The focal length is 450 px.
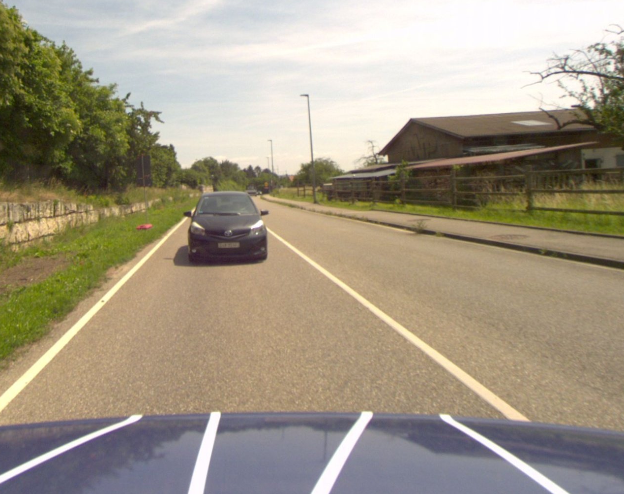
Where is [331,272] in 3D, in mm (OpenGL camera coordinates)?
(247, -461, -8983)

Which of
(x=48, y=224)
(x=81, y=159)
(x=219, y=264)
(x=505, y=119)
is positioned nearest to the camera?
(x=219, y=264)

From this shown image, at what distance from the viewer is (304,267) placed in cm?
944

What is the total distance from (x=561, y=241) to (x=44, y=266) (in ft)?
38.9

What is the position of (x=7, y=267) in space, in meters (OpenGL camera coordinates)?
(-6.67, -0.52, -8.75)

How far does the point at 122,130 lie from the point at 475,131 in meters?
25.3

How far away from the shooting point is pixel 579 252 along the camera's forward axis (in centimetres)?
1024

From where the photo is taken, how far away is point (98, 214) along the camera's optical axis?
17252mm

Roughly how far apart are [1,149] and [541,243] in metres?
14.1

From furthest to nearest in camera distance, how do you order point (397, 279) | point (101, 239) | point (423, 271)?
point (101, 239) > point (423, 271) > point (397, 279)

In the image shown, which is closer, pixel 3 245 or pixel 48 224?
pixel 3 245

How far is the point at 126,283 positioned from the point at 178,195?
139 feet

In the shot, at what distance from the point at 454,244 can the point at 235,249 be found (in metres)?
6.00

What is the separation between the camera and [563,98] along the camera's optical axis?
77.0 ft

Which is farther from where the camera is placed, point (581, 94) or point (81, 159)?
point (581, 94)

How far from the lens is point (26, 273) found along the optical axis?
8702 millimetres

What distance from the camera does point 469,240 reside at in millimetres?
12338

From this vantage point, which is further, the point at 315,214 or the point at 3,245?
the point at 315,214

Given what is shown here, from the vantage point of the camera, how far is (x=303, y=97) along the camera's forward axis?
3283 centimetres

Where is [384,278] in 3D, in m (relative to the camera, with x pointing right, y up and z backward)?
(1.12, -0.50, -8.34)

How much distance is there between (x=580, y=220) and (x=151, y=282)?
34.7 ft

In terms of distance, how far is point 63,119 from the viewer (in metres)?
13.8

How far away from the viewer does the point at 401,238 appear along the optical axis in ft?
46.6
